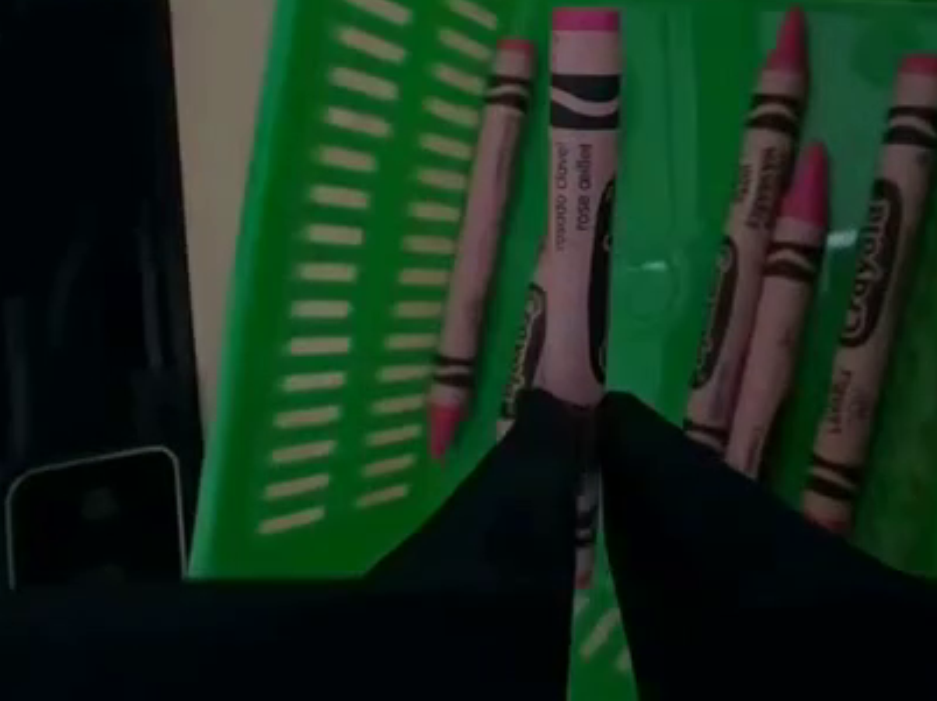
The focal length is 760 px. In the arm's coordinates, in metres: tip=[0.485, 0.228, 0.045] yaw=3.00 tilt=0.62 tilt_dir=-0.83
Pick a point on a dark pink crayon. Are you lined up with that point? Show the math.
Dark pink crayon: at (576, 213)
Where the gripper would land if it went straight down: (680, 388)
Error right in the picture ~ 0.004 m
Error up in the picture ~ 0.028 m
Picture right, in the arm's axes = (cos(yaw), sin(yaw)) = (cos(3.00), sin(3.00)) = (-0.990, 0.141)
Picture up, in the arm's axes = (-sin(yaw), cos(yaw)) = (-0.141, -0.990)
Move = error right * picture right + error up * picture up = 0.004 * (-0.990, 0.141) + 0.028 * (-0.141, -0.990) = (-0.008, -0.027) m
Target = tip + move = (0.485, 0.228) + (-0.008, -0.027) = (0.477, 0.201) m
Length of the move = sqrt((-0.008)**2 + (-0.027)**2) = 0.028 m
Lined up (within 0.02 m)? 0.028 >= 0.02, so no
